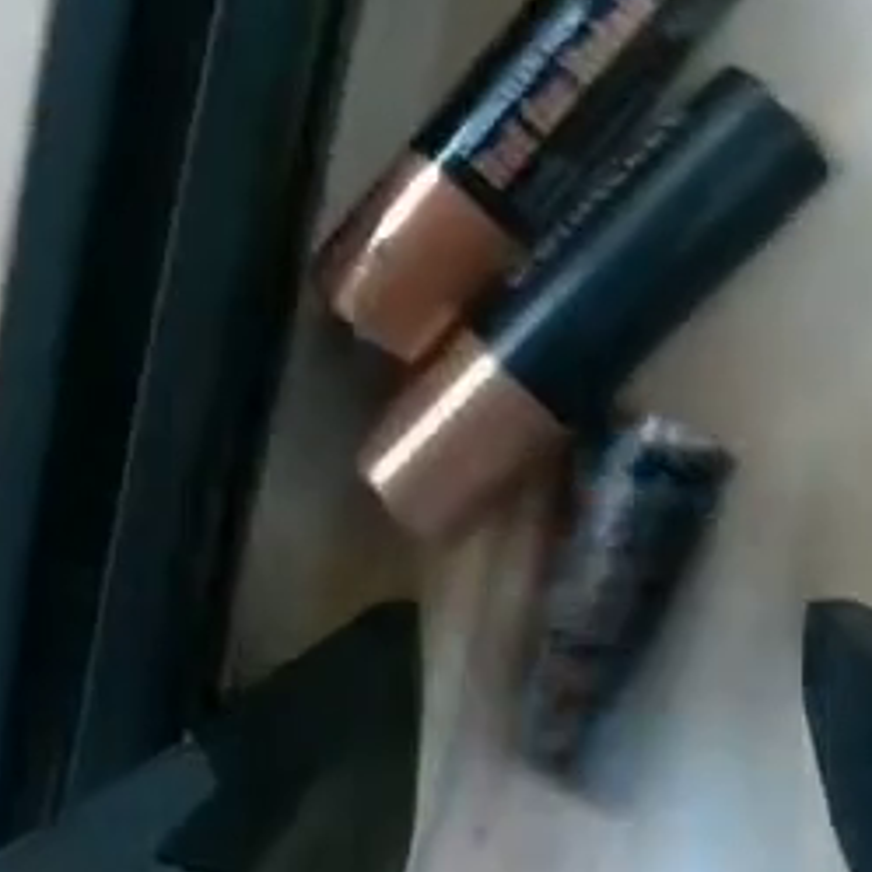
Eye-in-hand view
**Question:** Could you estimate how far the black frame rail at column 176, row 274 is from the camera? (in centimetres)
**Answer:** 9.6 centimetres.

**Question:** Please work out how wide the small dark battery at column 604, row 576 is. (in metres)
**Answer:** 0.012 metres.

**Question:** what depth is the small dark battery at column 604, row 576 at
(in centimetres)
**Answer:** 10.4 centimetres.

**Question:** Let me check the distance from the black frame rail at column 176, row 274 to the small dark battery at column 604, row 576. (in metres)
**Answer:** 0.046 metres.

